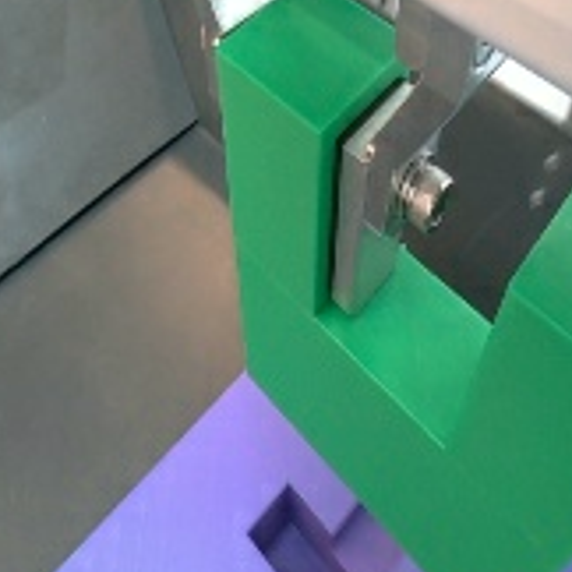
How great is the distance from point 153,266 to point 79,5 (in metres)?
0.20

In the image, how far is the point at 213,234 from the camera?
49.5 centimetres

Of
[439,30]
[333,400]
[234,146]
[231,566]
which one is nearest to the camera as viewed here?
[439,30]

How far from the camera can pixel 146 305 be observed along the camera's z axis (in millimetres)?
458

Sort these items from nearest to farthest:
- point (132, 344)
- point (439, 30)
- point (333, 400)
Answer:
point (439, 30) < point (333, 400) < point (132, 344)

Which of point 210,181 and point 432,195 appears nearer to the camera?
point 432,195

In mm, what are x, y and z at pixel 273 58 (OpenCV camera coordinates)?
(-3, -36, 118)

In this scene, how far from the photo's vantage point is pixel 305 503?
0.32 metres

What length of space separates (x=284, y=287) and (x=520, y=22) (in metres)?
0.09

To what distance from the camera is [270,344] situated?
171mm

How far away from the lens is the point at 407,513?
15.8 centimetres

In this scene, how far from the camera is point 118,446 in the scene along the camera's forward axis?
394mm

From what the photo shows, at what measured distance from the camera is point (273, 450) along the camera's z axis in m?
0.33

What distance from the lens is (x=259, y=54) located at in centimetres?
11.9

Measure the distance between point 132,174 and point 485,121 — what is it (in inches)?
13.04

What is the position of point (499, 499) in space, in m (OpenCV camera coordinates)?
(0.048, 0.036, 0.123)

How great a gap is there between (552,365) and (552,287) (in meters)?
0.01

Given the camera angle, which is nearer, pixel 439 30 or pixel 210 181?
pixel 439 30

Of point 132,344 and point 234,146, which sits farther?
point 132,344

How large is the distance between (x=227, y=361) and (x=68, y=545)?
15.0 cm

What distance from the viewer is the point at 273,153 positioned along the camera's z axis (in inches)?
4.82

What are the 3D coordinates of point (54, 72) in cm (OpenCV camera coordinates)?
(-20.9, -14.4, 50.5)

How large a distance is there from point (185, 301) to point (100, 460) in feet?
0.39
